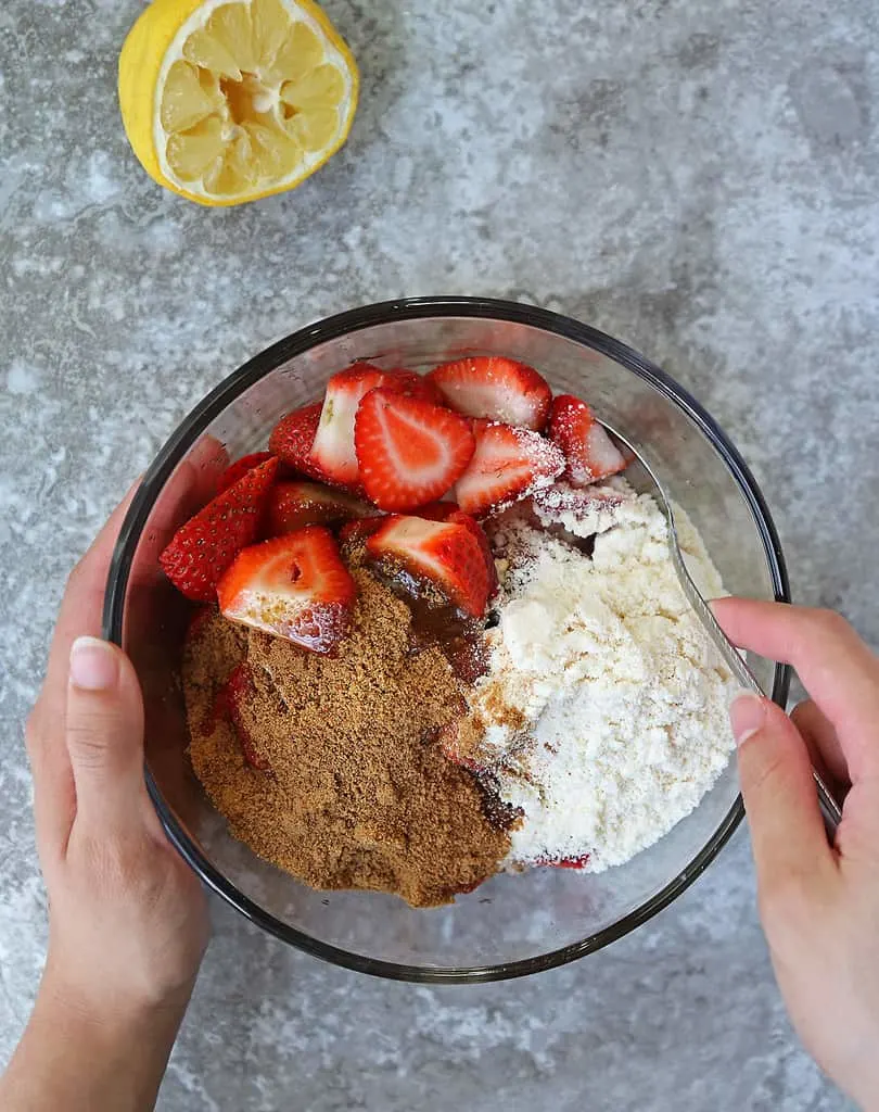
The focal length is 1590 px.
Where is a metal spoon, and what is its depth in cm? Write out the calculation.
Position in the image: (718, 635)
Edges: (608, 425), (835, 835)
Size in pixels = √((835 − 608)² + (835 − 425)²) = 469 px
True size ≈ 13.0 cm
Depth = focal length × true size / size in pixels = 1590 × 13.0 / 469 = 44.1 cm
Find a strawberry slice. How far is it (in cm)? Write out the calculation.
Position in the image: (218, 535)
Edges: (177, 589), (276, 459)
Size in pixels = √((276 − 177)² + (589 − 459)²) = 163 px
True size ≈ 4.6 cm
Depth = focal length × true size / size in pixels = 1590 × 4.6 / 163 = 44.9 cm
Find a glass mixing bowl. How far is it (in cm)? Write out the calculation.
Position in the image: (158, 627)
Edges: (404, 976), (465, 298)
Size in pixels = √((465 − 404)² + (976 − 298)²) = 681 px
True size ≈ 20.3 cm
Depth = focal length × true size / size in pixels = 1590 × 20.3 / 681 = 47.4 cm
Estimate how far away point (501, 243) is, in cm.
51.1
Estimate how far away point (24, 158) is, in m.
0.512
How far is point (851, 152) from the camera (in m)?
0.511
